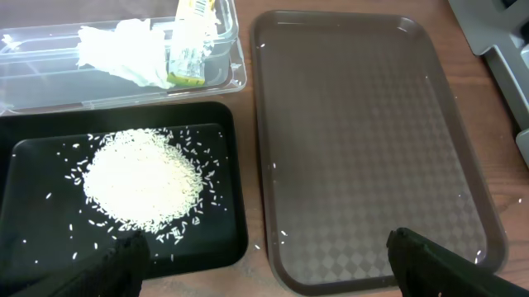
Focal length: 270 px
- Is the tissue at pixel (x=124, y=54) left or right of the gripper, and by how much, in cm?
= 18.6 to the left
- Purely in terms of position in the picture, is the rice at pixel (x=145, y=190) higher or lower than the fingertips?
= higher
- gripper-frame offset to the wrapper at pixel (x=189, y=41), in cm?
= 9.1 to the left; 4.7 up; 27.0 forward
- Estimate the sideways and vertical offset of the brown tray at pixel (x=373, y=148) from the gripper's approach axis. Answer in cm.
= 14.8 to the right; 9.1 down
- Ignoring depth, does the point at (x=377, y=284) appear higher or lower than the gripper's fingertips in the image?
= lower
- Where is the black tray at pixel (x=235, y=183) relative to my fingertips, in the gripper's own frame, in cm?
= 3.6 to the left; 10.7 down; 20.0 forward
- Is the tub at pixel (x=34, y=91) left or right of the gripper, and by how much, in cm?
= 29.9 to the left
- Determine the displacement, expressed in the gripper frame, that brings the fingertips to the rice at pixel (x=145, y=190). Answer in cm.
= 14.2 to the left; 11.0 down; 19.0 forward
